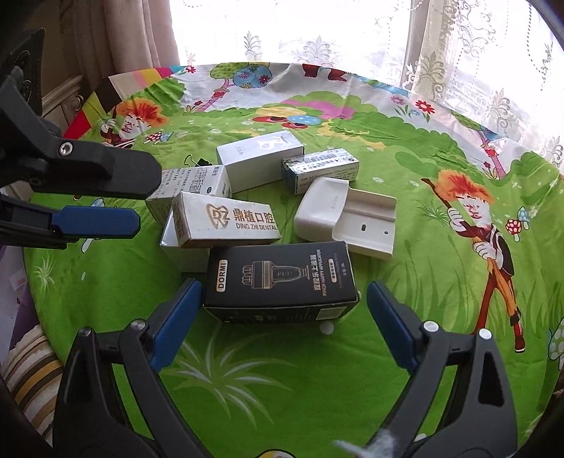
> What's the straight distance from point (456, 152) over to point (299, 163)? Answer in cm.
approx. 30 centimetres
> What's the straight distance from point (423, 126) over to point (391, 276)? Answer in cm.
approx. 32 centimetres
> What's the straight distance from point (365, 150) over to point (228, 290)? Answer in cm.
approx. 25 centimetres
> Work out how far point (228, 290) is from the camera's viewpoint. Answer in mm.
approx. 108 millimetres
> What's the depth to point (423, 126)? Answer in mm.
approx. 318 millimetres
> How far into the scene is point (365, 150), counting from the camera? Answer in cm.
approx. 27 centimetres
